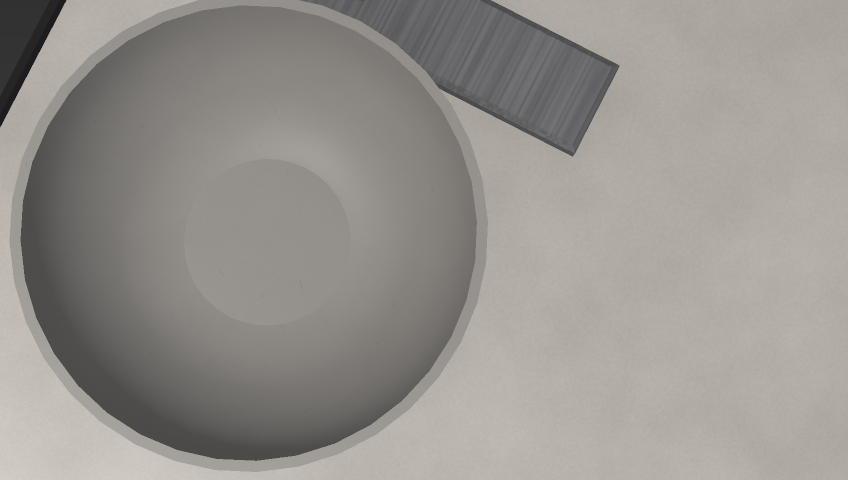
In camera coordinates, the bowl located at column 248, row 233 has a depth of 47 centimeters.
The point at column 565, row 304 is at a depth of 47 centimeters.
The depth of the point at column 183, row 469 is 47 centimeters.
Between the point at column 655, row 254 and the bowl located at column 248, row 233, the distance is 12 centimeters.
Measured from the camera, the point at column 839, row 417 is 47 centimeters away.
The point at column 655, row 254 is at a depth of 47 centimeters.
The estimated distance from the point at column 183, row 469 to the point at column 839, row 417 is 20 centimeters.
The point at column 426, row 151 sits 45 centimeters from the camera.
